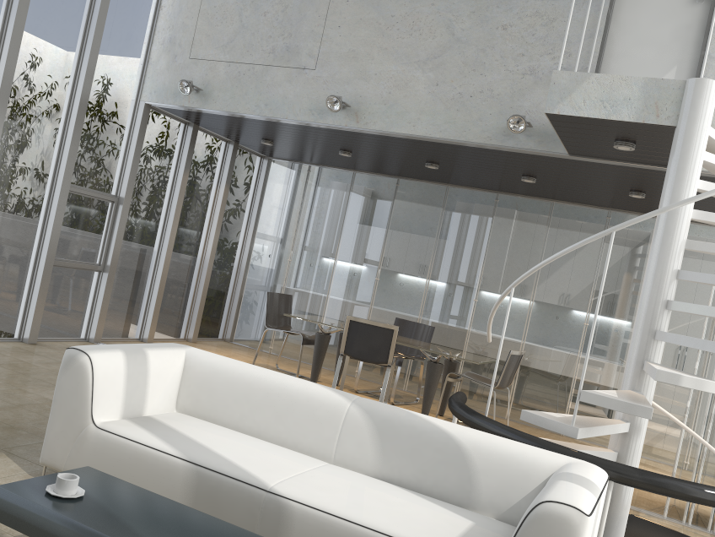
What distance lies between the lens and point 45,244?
7272mm

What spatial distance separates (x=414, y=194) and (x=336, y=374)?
3.14 meters

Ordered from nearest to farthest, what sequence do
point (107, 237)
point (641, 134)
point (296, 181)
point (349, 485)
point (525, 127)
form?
point (349, 485) < point (641, 134) < point (525, 127) < point (107, 237) < point (296, 181)

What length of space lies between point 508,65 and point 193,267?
16.3 feet

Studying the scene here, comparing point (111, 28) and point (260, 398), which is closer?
point (260, 398)

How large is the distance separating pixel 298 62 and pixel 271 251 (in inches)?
143

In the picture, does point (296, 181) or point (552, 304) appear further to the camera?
point (296, 181)

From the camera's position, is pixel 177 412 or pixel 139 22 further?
pixel 139 22

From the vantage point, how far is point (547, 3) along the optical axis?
6488 millimetres

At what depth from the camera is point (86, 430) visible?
3.62 metres

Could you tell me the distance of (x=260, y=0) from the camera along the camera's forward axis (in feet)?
25.0

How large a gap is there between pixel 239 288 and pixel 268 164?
182 cm

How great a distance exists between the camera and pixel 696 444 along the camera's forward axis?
5.89 meters

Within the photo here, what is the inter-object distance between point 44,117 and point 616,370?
21.9ft

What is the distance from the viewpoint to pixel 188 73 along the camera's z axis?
791cm

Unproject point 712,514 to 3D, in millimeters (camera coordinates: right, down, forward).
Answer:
(2668, 1850, 5716)

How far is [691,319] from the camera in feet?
27.4

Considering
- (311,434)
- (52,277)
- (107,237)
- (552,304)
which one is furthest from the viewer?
(552,304)

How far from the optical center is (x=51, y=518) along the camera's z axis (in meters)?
2.40

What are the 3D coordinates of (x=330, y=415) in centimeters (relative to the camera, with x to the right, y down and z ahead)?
(-14, 77, 391)

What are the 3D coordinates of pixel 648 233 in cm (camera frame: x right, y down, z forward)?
(332, -40, 862)

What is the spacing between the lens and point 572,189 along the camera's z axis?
26.2 ft

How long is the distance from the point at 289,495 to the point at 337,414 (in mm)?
742
